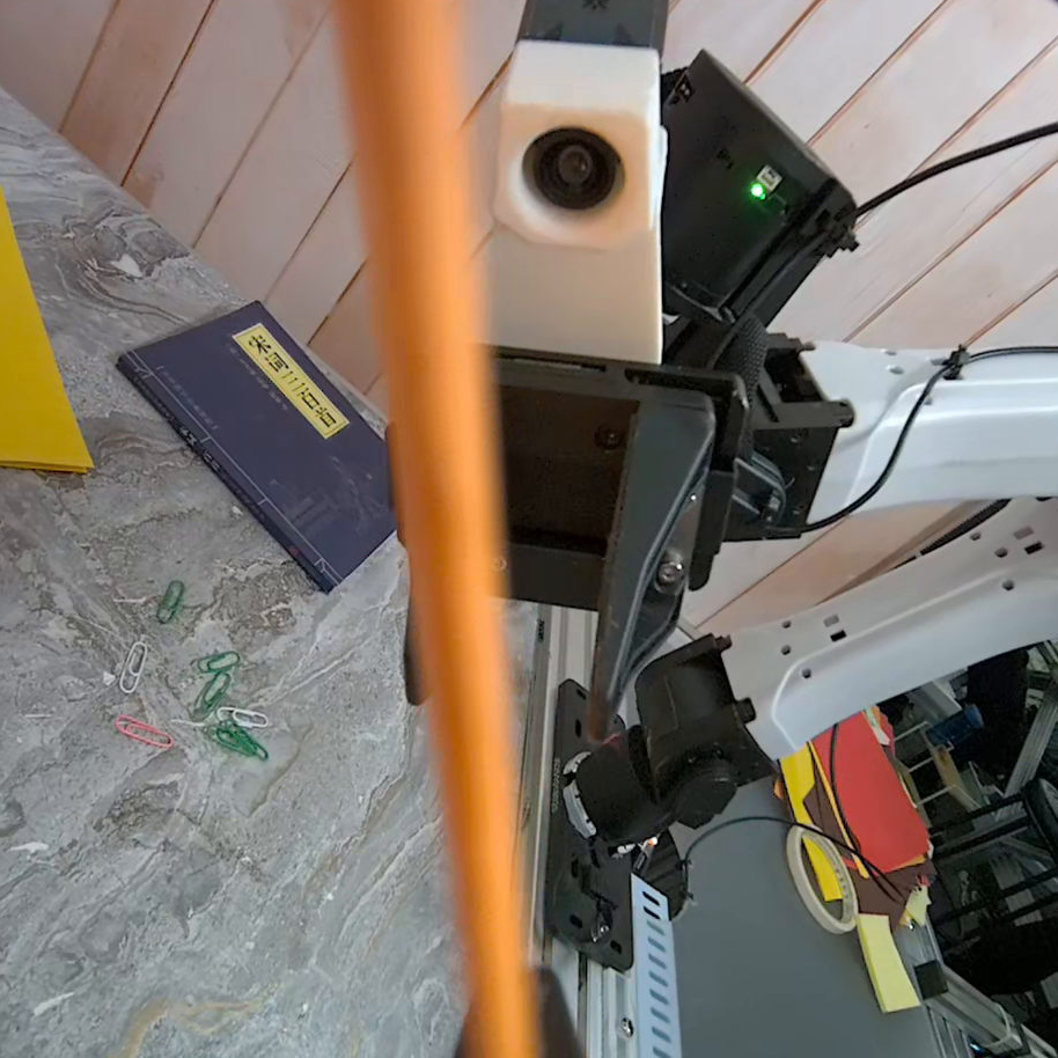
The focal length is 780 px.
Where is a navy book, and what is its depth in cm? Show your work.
Position in the image: (247, 396)
Edges: (186, 331), (380, 544)
Apparent size = √((380 - 186)² + (544 - 331)²) = 288 px
Real size ≈ 17.9 cm
Distance from the camera = focal length · real size / apparent size = 780 · 17.9 / 288 = 48.5 cm
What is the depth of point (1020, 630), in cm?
41.6
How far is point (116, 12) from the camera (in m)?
0.567
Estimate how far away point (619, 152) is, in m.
0.160
